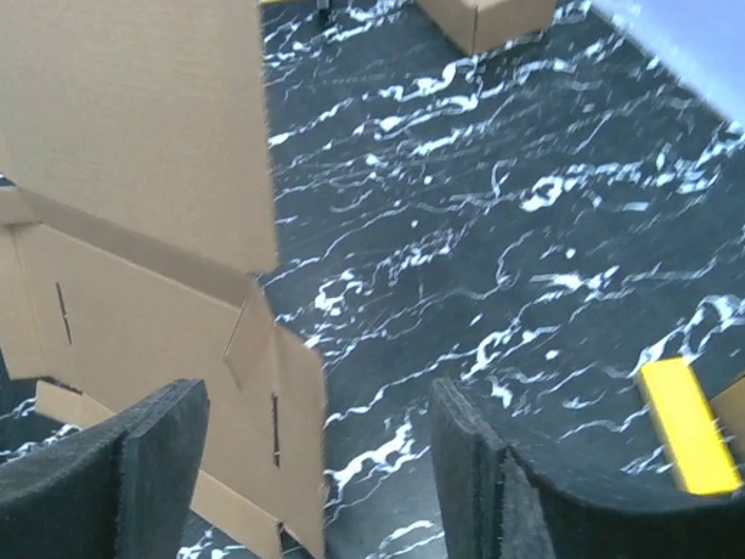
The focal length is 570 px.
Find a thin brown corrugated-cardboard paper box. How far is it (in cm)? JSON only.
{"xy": [480, 12], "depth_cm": 52.2}
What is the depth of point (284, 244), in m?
0.480
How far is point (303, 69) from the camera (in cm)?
58.3
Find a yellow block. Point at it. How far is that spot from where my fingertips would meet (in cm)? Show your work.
Where the fingertips would meet: at (312, 390), depth ~ 14.9 cm
Yellow block: at (684, 422), depth ~ 35.7 cm
Forward = object depth - fingertip depth = 35.7 - 14.9 = 20.8 cm
Right of the fingertips ~ 22.6 cm
Down from the fingertips ~ 4.4 cm
Total distance = sqrt(forward**2 + right**2 + down**2) = sqrt(20.8**2 + 22.6**2 + 4.4**2) = 31.0 cm
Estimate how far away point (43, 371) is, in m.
0.434
